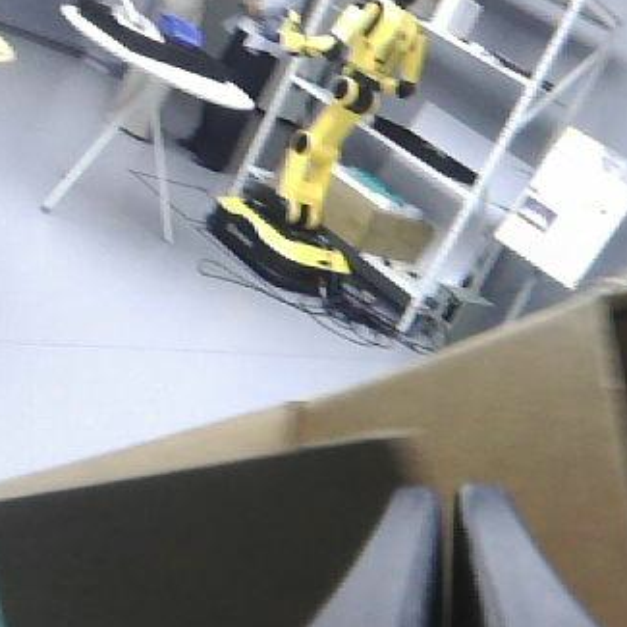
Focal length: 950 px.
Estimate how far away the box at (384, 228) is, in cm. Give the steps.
Physical size ~ 59.5 cm
Endpoints: (326, 195), (422, 250)
Size in the image = sqrt((422 - 326)**2 + (250 - 195)**2) = 111 px
Distance = focal length * physical size / size in the image = 950 * 59.5 / 111 = 509.2 cm
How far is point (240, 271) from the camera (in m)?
4.227
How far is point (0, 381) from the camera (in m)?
2.491
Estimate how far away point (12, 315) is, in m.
2.832
